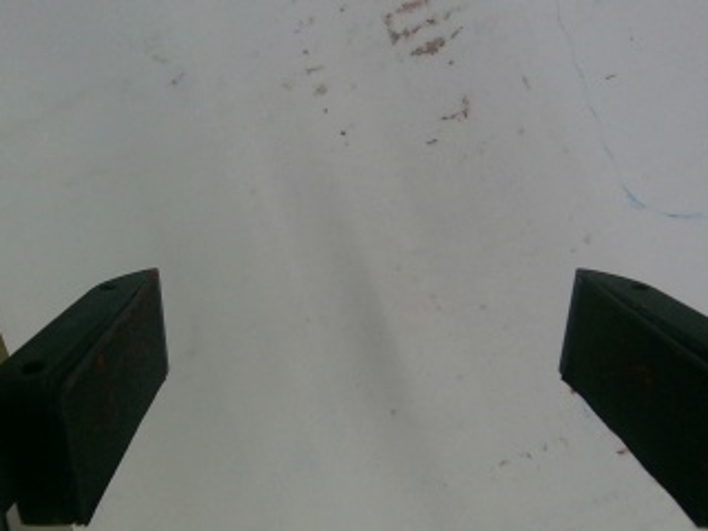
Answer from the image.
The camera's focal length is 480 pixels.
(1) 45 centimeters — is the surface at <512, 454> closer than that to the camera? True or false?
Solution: True.
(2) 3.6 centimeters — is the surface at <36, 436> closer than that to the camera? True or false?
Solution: False.
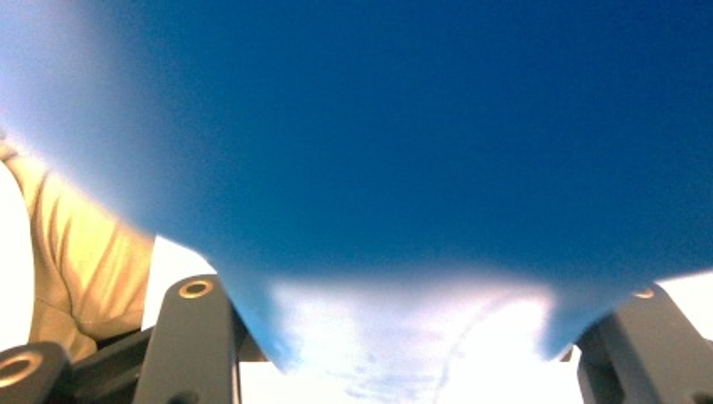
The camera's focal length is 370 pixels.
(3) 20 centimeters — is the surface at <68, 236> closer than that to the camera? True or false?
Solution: False.
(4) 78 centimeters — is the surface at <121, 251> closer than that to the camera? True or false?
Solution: True.
